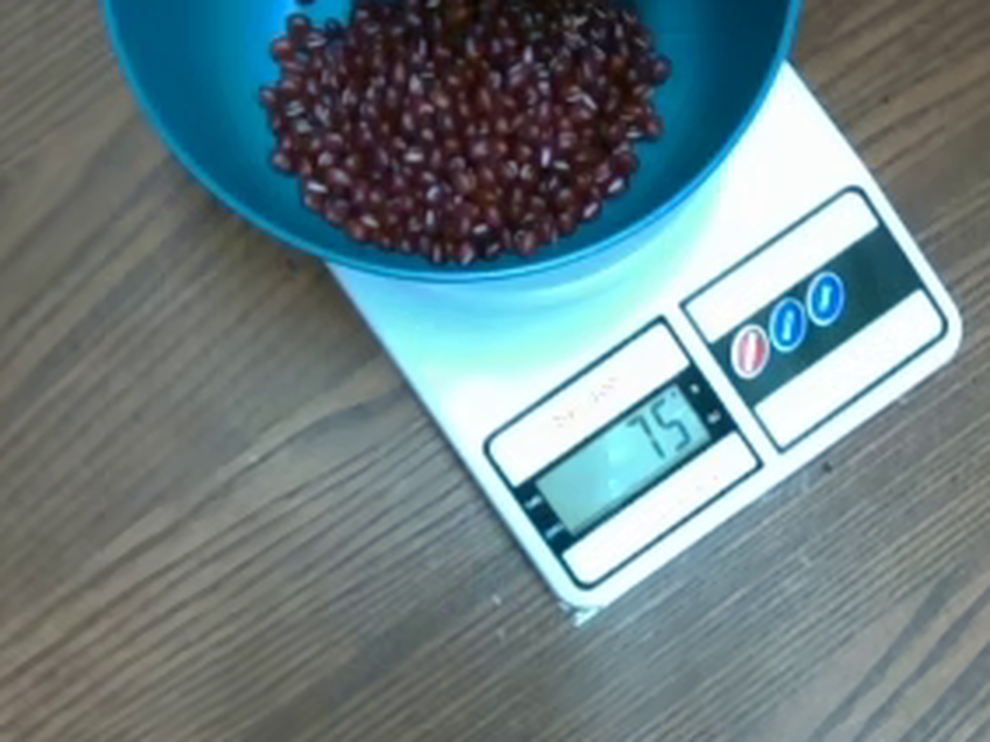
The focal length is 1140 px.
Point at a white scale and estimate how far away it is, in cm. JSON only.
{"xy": [641, 383], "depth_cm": 34.5}
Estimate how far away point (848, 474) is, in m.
0.365
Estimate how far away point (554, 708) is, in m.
0.355
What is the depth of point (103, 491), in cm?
35.6
